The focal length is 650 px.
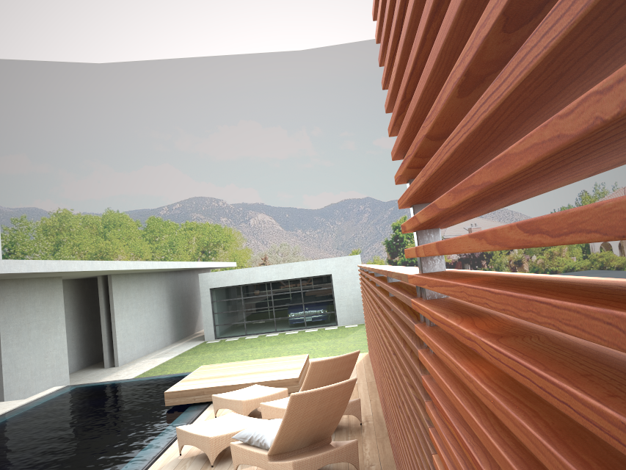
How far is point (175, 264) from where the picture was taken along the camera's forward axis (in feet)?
77.8

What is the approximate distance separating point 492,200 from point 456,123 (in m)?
0.23

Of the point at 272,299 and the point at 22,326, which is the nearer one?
the point at 22,326

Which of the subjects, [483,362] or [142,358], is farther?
[142,358]

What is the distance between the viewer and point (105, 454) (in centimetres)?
743

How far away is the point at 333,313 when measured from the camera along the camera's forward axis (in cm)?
2700

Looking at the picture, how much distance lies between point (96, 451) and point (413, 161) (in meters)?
7.07

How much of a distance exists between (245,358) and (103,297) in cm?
539

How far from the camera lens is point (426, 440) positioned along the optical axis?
2.40 meters

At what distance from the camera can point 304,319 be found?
27.0 metres

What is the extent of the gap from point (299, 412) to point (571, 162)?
16.3ft

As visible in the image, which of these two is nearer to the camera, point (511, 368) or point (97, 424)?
point (511, 368)

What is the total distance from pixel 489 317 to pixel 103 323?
70.0ft

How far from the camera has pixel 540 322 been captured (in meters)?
0.72

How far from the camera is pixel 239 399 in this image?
824 cm

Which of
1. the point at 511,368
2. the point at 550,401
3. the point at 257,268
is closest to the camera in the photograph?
the point at 550,401

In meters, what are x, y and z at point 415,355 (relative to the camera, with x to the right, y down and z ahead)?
(0.41, 0.49, 2.69)

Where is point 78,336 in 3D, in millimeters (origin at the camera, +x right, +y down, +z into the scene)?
(-7842, 3392, 21841)

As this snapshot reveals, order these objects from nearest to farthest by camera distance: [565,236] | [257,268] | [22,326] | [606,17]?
[606,17] < [565,236] < [22,326] < [257,268]

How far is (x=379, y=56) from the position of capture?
2.22 meters

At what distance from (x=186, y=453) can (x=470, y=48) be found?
690 centimetres

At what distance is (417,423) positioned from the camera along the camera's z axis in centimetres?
267

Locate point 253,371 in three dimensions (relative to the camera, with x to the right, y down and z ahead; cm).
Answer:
(-97, 221, 1075)
